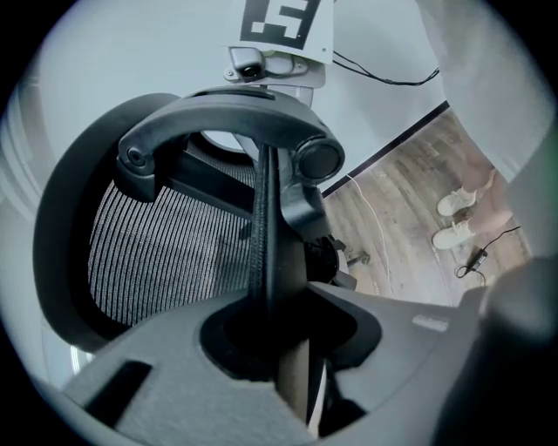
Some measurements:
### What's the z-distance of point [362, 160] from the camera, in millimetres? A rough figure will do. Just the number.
1009

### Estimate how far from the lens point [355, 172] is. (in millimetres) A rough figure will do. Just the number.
1111

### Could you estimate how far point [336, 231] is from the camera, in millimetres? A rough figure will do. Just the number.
1208

